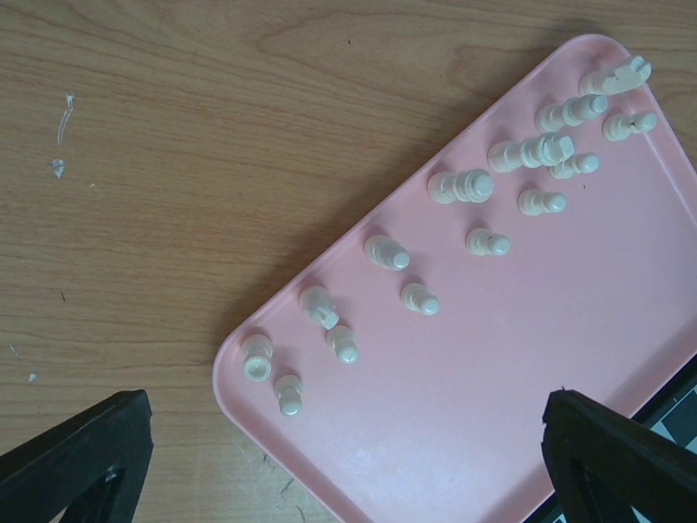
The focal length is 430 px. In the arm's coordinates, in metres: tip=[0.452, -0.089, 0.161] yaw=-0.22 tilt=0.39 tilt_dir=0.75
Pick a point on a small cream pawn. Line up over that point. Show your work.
Small cream pawn: at (482, 242)
Going straight down, the gripper lands at: (288, 298)
Offset right in the picture ≈ 0.108 m
Offset up in the picture ≈ 0.029 m
Picture right, in the arm's axes = (cos(yaw), sin(yaw)) = (cos(-0.22), sin(-0.22)) = (0.976, -0.218)
Picture up, in the arm's axes = (-sin(yaw), cos(yaw)) = (0.218, 0.976)
Move = offset right × picture right + offset up × picture up = 0.108 × (0.976, -0.218) + 0.029 × (0.218, 0.976) = (0.112, 0.005) m
New position = tip + move = (0.452, -0.089) + (0.112, 0.005) = (0.564, -0.084) m
Length of the move = √(0.112² + 0.005²) = 0.112 m
Lined up to begin with (within 0.02 m)? 0.112 ≥ 0.02, so no
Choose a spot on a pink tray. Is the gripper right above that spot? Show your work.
Pink tray: at (422, 430)
Going straight down, the gripper lands at: (288, 298)
Offset right in the picture ≈ 0.081 m
Offset up in the picture ≈ -0.088 m
Picture right, in the arm's axes = (cos(yaw), sin(yaw)) = (cos(-0.22), sin(-0.22)) = (0.976, -0.218)
Picture up, in the arm's axes = (-sin(yaw), cos(yaw)) = (0.218, 0.976)
Move = offset right × picture right + offset up × picture up = 0.081 × (0.976, -0.218) + (-0.088) × (0.218, 0.976) = (0.060, -0.104) m
New position = tip + move = (0.452, -0.089) + (0.060, -0.104) = (0.512, -0.193) m
Length of the move = √(0.060² + (-0.104)²) = 0.120 m
Lined up (within 0.02 m)? 0.120 ≥ 0.02, so no
